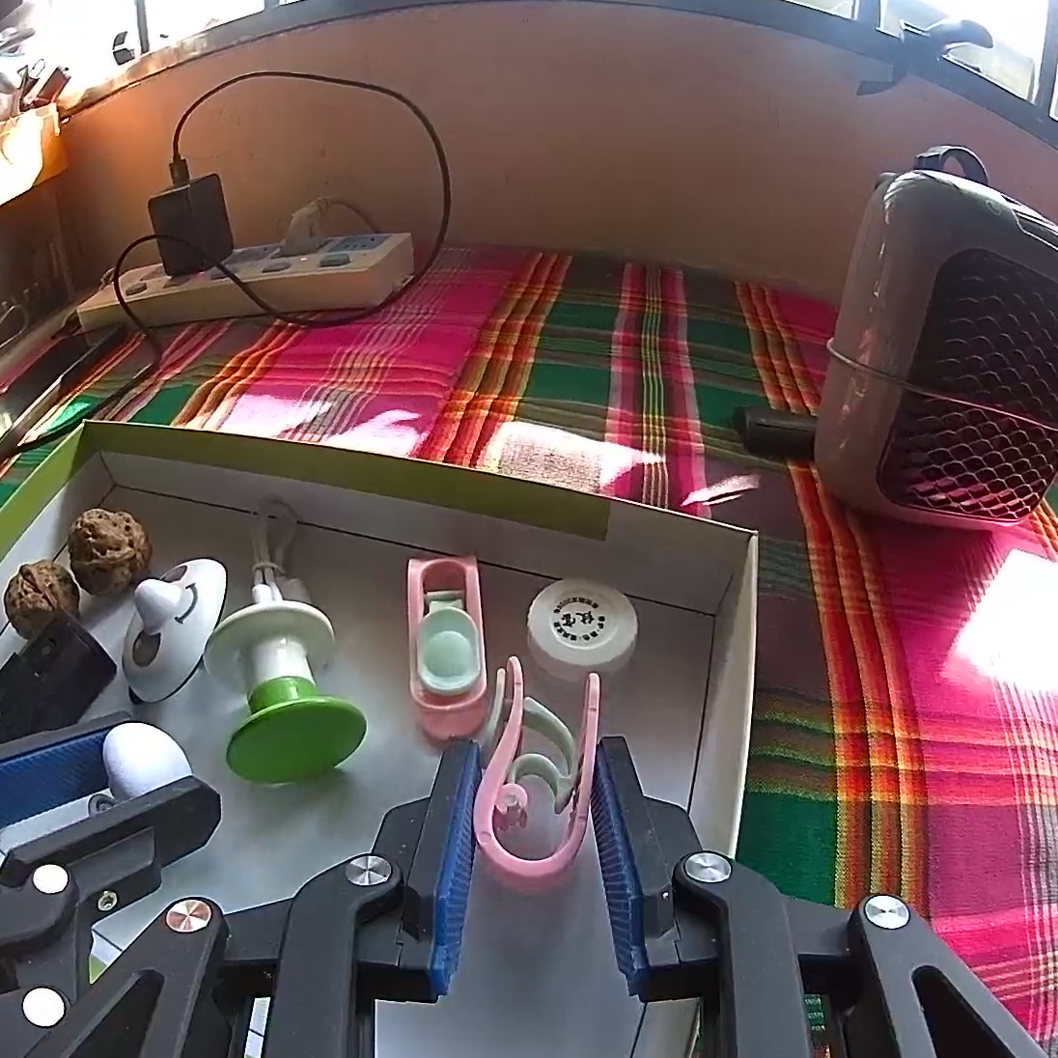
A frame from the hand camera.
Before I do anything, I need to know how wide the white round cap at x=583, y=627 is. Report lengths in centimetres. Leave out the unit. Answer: 2.6
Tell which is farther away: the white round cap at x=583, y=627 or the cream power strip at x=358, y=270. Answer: cream power strip
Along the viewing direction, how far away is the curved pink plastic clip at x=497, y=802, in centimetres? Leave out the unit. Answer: 10.9
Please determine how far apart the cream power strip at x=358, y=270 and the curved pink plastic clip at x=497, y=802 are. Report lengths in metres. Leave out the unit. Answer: 0.299
